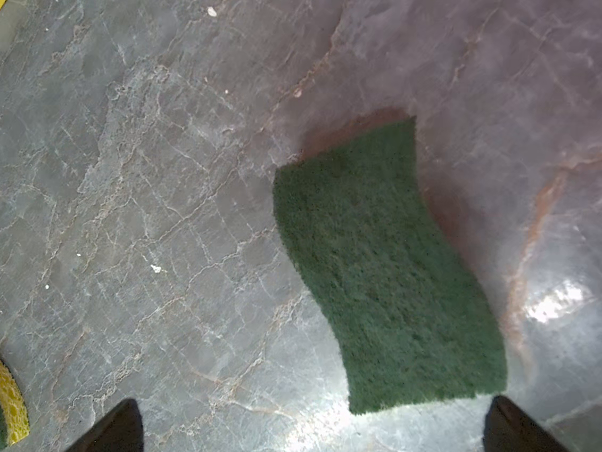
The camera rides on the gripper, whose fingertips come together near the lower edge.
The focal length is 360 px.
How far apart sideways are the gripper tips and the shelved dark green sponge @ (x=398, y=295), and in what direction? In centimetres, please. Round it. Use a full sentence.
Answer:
The left/right displacement of the shelved dark green sponge @ (x=398, y=295) relative to the tool tip is 4 cm right.
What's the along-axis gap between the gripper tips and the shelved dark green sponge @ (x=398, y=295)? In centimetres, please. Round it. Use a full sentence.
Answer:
For the fingertips to be even with the shelved dark green sponge @ (x=398, y=295), the arm must advance 6 cm.
